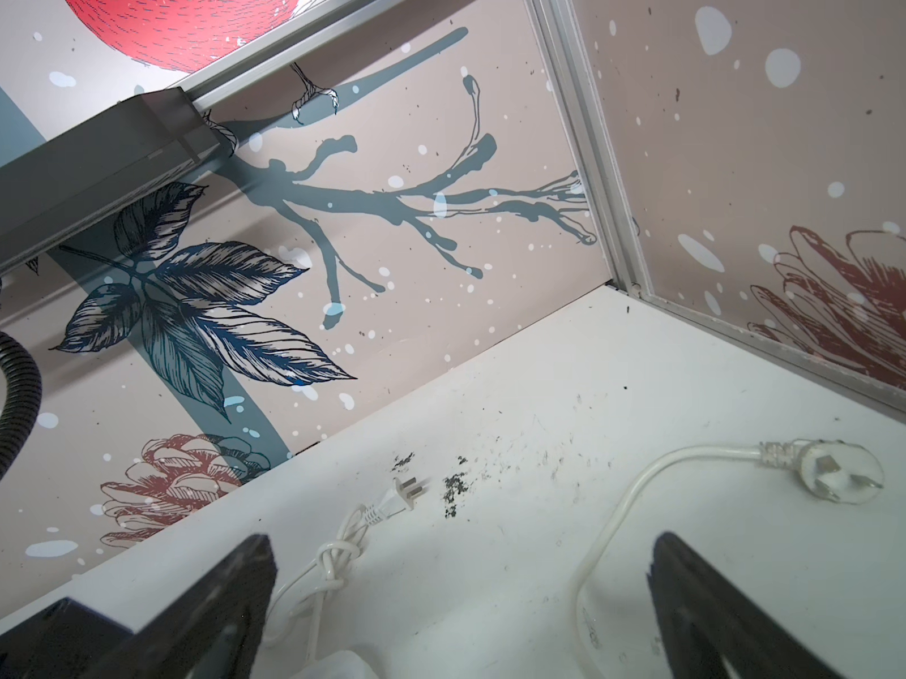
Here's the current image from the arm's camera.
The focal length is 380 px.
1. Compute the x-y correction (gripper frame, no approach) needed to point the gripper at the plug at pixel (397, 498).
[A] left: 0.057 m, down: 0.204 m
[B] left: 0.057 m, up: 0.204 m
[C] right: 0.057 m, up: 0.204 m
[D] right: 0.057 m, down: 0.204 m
A
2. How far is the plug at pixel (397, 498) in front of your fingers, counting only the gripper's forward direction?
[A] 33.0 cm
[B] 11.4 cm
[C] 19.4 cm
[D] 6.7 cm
C
